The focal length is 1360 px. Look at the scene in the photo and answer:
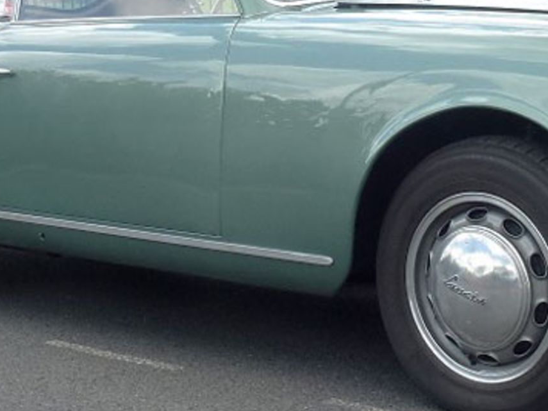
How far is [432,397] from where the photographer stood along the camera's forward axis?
13.2ft

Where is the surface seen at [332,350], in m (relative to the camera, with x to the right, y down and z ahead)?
(0.21, 0.52, 4.88)

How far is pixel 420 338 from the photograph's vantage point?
4002 mm

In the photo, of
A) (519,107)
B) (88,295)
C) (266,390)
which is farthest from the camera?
(88,295)

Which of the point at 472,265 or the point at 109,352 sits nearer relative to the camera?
the point at 472,265

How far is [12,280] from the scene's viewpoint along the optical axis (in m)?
6.33

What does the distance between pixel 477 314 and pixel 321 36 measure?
104 centimetres

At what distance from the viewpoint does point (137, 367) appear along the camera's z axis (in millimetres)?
4744

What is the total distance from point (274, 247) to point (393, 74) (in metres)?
0.71

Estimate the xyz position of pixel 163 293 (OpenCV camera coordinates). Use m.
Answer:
(-0.47, 0.38, 5.92)

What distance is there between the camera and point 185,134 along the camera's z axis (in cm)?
454

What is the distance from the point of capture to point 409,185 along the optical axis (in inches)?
156

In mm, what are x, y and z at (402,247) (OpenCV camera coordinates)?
(379, 124, 3989)

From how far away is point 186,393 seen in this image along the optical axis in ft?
14.5

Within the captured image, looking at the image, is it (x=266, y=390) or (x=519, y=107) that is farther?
(x=266, y=390)

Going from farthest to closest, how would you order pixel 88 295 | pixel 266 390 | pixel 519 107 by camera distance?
pixel 88 295 → pixel 266 390 → pixel 519 107

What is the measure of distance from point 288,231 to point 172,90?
0.68 metres

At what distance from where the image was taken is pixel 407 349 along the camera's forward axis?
4.04 meters

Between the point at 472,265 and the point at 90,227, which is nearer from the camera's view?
the point at 472,265

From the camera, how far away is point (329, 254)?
4211 millimetres

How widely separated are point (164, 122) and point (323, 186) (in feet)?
2.34

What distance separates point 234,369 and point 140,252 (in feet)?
1.72

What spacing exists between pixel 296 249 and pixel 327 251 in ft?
0.40
